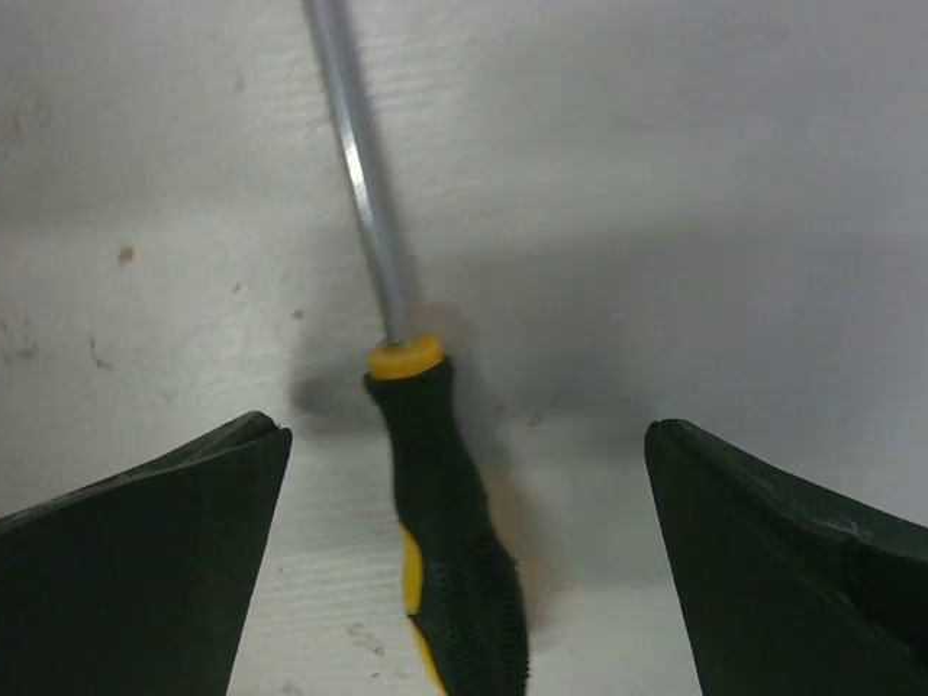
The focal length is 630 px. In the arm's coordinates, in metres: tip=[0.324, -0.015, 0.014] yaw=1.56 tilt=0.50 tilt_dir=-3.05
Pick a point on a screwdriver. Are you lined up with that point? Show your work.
Screwdriver: at (453, 529)
Spot straight below the gripper: (462, 424)
Error right in the image ≈ -0.002 m
Error up in the image ≈ -0.021 m
Image right, in the arm's axes = (cos(yaw), sin(yaw)) = (cos(1.56), sin(1.56)) = (0.011, 1.000)
Image up, in the arm's axes = (-sin(yaw), cos(yaw)) = (-1.000, 0.011)
Move = error right · image right + error up · image up = -0.002 · (0.011, 1.000) + (-0.021) · (-1.000, 0.011) = (0.021, -0.002) m
Goal = tip + move = (0.324, -0.015) + (0.021, -0.002) = (0.345, -0.017) m
Length of the move = √(0.021² + (-0.002)²) = 0.021 m
Lined up (within 0.02 m)? 0.021 ≥ 0.02, so no
